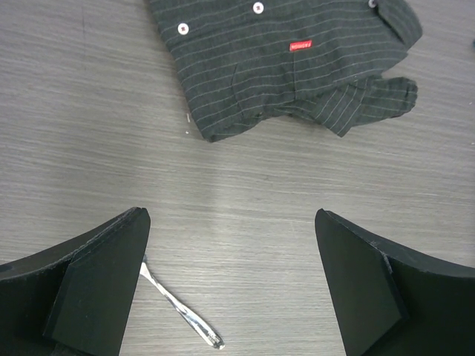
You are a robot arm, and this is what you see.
Question for the scene: gripper goes 10 cm ahead in its facing direction — is the small red tag at pixel (295, 46) still beyond it? -> yes
How much more forward travel do the fingers need to be level with the cloth at pixel (241, 76)? -> about 20.7 cm
Gripper aimed at the small red tag at pixel (295, 46), within 4 cm? -> no
